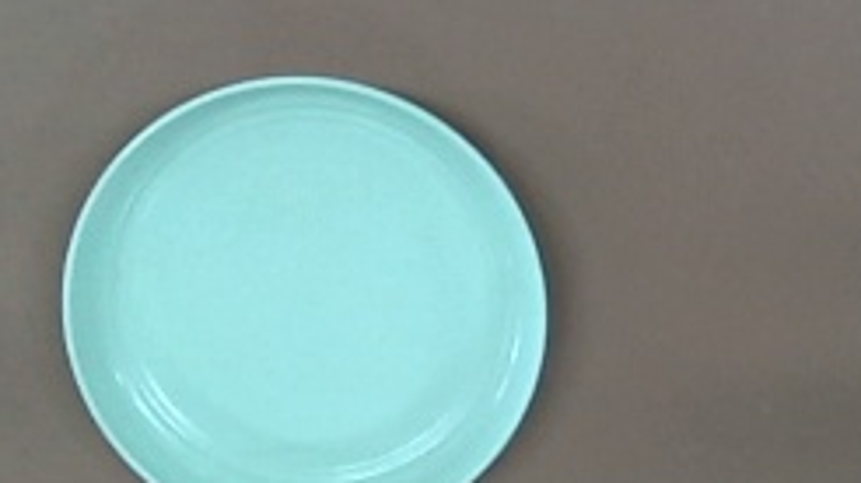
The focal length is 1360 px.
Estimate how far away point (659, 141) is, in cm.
56.2
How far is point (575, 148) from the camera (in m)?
0.564
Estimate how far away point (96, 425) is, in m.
0.595
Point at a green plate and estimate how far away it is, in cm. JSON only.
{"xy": [309, 309], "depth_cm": 57.6}
